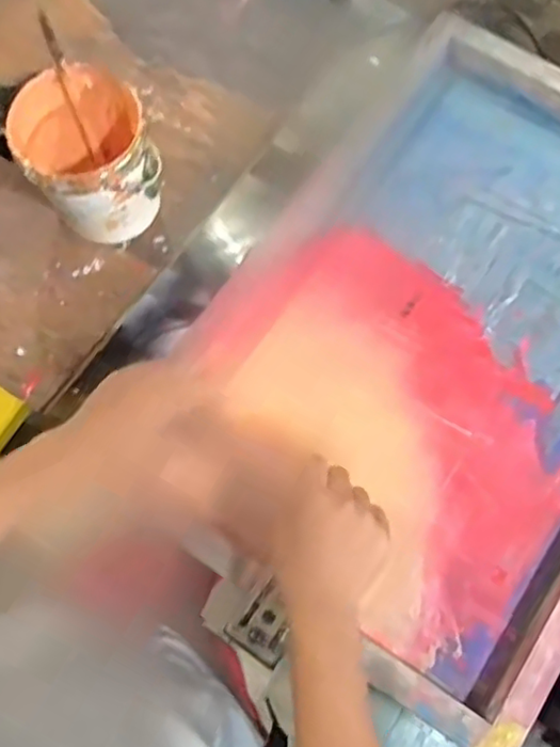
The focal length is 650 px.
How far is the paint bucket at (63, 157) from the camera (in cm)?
66.2
